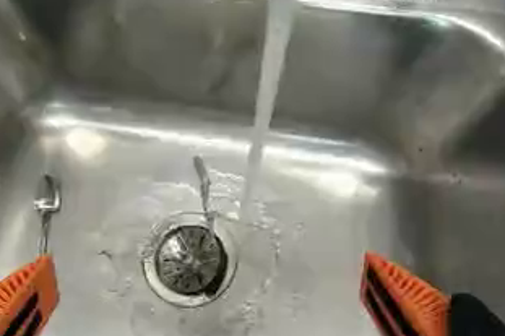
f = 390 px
Q1. Suppose a camera move to centre the spoon at x=49, y=192 is too small. Which side of centre will the spoon at x=49, y=192 still be on, right or left?
A) right
B) left
A1. B) left

Q2. Nudge the spoon at x=49, y=192 a little rightward in the picture: are the drain at x=189, y=260 and the spoon at x=49, y=192 then closer together or further apart?
A) further apart
B) closer together
A2. B) closer together

